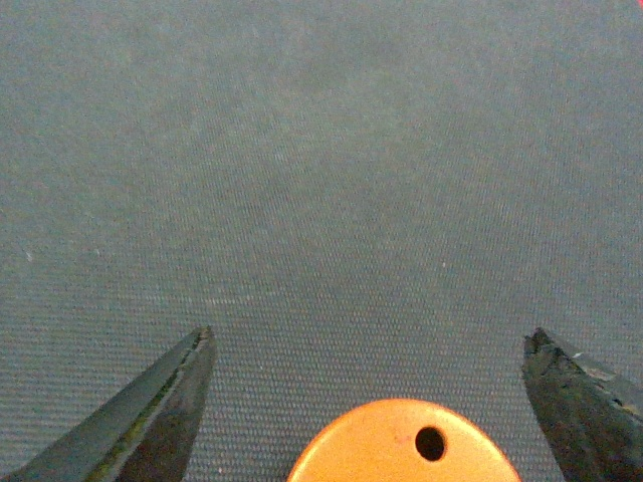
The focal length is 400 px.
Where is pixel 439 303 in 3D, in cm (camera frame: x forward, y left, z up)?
(16.4, -4.6, -2.2)

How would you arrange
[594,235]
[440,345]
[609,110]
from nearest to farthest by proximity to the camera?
[440,345] < [594,235] < [609,110]

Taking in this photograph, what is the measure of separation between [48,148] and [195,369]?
0.18 meters

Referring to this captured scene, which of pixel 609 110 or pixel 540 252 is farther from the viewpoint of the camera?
pixel 609 110

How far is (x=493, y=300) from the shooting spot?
0.17m

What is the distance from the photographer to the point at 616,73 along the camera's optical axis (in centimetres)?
24.6

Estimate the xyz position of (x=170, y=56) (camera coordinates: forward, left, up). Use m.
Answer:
(0.238, 0.093, 0.115)

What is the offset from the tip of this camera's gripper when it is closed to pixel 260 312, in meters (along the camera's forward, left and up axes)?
(0.059, 0.035, -0.002)

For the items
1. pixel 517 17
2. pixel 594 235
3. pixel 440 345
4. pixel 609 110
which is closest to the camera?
pixel 440 345

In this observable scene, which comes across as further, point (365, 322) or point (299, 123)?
point (299, 123)

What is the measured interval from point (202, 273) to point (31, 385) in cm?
7.0

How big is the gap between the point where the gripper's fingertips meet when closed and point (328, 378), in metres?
0.05

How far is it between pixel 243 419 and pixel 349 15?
0.25 m

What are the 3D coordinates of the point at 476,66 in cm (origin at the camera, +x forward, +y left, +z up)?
(24.5, -9.2, 11.3)

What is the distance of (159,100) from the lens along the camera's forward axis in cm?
21.8

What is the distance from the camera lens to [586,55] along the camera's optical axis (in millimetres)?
254

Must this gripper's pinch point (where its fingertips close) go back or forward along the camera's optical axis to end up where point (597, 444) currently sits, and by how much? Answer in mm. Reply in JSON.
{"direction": "back", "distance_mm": 27}

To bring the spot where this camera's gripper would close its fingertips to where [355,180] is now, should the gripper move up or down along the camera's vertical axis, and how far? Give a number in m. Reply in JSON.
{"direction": "up", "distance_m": 0.057}

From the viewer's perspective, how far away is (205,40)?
0.811 feet

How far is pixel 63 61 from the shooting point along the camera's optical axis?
0.23 m

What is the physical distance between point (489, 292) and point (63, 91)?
0.795ft

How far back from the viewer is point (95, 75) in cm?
22.7

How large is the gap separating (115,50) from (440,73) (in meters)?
0.20

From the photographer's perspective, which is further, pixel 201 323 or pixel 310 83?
pixel 310 83

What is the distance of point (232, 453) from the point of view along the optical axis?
135mm

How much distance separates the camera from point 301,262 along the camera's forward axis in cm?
17.2

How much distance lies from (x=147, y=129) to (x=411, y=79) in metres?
0.15
